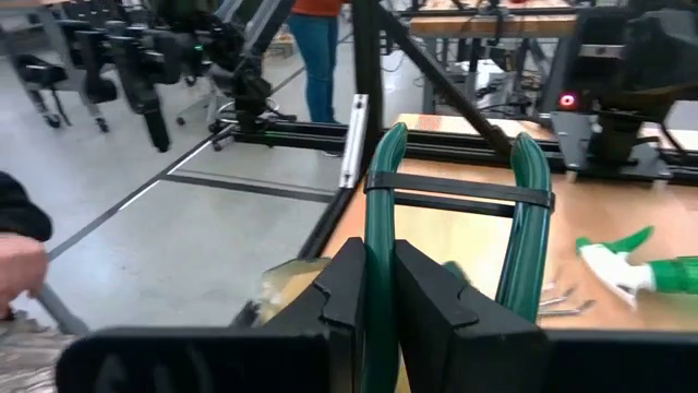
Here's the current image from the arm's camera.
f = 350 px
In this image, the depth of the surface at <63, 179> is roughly 235.0 cm.
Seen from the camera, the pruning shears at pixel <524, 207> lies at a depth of 11.3 cm.
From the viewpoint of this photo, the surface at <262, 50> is 64.9 cm away.
